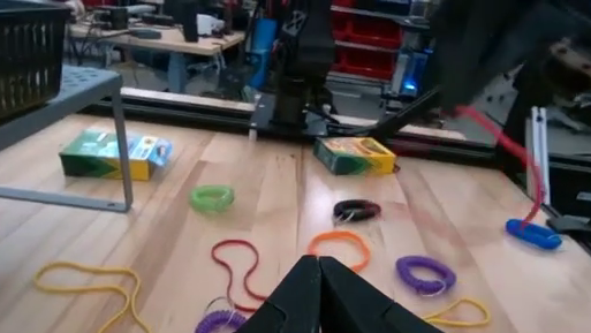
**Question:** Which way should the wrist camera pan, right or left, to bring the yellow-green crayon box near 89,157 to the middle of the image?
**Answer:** left

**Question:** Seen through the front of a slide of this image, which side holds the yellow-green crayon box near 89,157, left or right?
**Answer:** left

